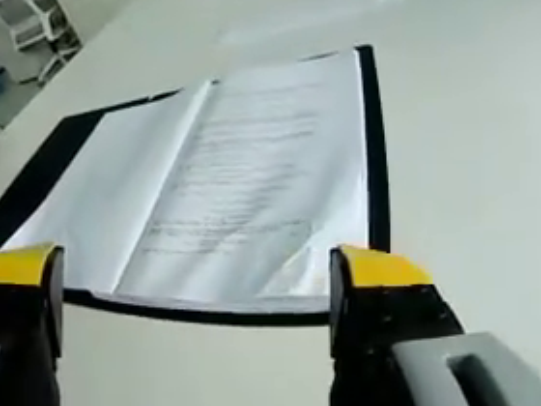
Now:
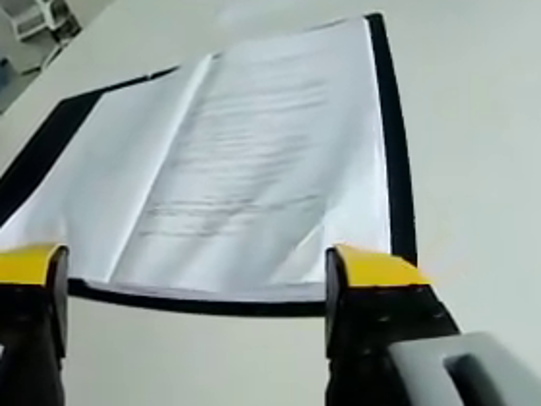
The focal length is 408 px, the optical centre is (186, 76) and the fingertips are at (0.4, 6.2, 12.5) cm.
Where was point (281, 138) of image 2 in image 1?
[273, 165]
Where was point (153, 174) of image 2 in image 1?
[154, 196]
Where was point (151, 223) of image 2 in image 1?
[152, 240]
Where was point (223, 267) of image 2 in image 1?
[218, 282]
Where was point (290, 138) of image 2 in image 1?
[282, 165]
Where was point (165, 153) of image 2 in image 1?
[165, 176]
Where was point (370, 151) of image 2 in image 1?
[353, 181]
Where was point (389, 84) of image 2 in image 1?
[375, 115]
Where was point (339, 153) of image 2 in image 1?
[325, 182]
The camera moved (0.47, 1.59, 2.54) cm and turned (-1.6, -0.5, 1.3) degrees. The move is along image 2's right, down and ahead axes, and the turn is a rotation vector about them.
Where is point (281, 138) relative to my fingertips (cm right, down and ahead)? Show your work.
Match in image 1: (273, 165)
Lens distortion: too large to triangulate
Depth by eye ≈ 30.7 cm
Right of the camera ≈ 7.3 cm
Down from the camera ≈ 4.8 cm
Offset = (right, down, depth) - fingertips = (7.3, 4.8, 30.7) - (0.4, 6.2, 12.5) = (6.9, -1.4, 18.2) cm
Between the fingers? no
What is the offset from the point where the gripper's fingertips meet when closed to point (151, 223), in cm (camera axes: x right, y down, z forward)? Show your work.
Match in image 1: (152, 240)
Lens distortion: small
With the camera's turn undone = (152, 240) rotated by (1.6, 0.5, -1.3) degrees = (159, 227)
Parallax in x = 159 - 151 = 8 px, too small to triangulate
Depth by eye ≈ 29.2 cm
Right of the camera ≈ -2.6 cm
Down from the camera ≈ 11.1 cm
Offset = (right, down, depth) - fingertips = (-2.6, 11.1, 29.2) - (0.4, 6.2, 12.5) = (-3.0, 4.9, 16.7) cm
Between the fingers? no
